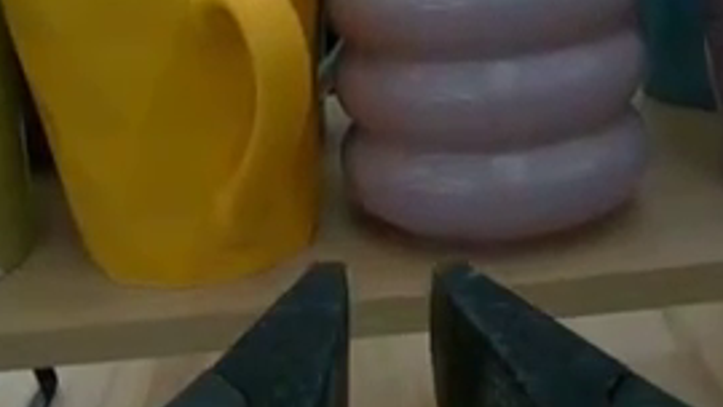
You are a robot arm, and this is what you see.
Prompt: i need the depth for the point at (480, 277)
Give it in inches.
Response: approx. 4.0 inches

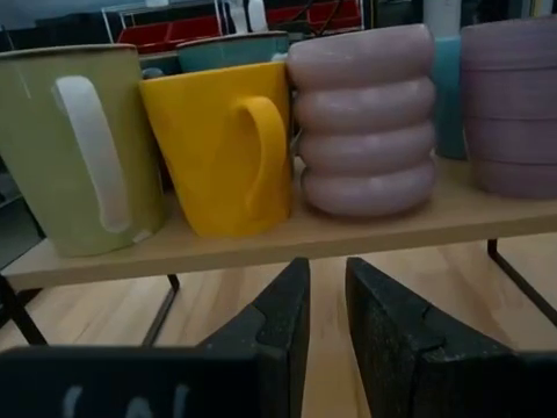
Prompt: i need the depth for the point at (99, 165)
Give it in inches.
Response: approx. 8.2 inches

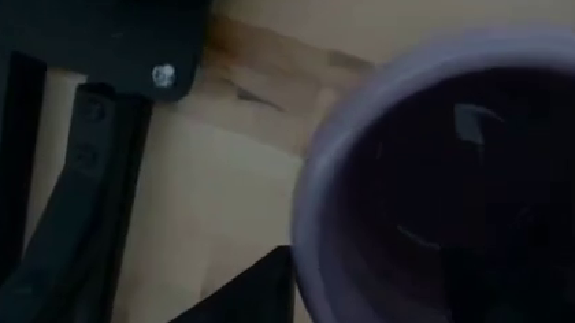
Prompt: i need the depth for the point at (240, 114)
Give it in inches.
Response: approx. 7.8 inches

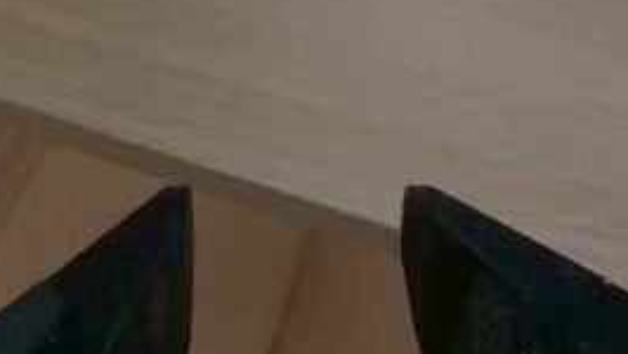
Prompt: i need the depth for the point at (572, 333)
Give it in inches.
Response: approx. 2.7 inches

